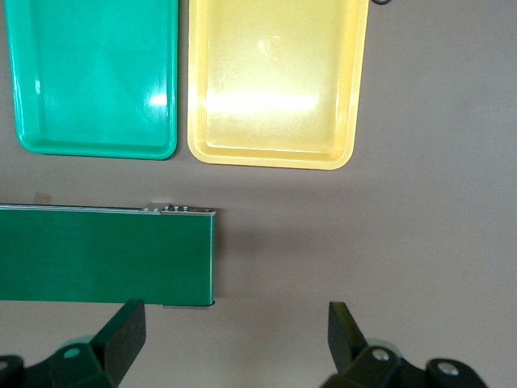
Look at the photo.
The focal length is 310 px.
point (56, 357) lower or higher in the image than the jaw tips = lower
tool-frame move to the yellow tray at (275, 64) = 3.9 centimetres right, 23.0 centimetres up, 36.5 centimetres forward
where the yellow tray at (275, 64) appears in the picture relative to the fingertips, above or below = above
